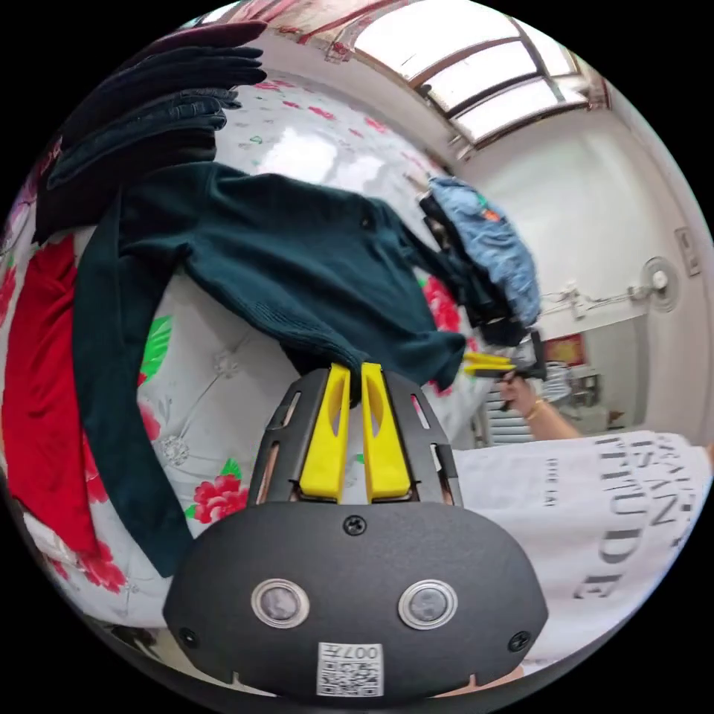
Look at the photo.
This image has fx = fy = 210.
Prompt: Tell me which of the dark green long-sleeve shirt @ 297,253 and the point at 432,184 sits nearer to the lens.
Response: the dark green long-sleeve shirt @ 297,253

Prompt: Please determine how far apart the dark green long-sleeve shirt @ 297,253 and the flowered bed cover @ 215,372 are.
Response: 21.8 centimeters

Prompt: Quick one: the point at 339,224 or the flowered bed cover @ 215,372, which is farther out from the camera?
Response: the point at 339,224

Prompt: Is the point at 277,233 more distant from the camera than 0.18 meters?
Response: yes

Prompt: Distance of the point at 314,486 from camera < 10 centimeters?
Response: yes

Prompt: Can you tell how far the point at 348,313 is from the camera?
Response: 33.9 centimeters

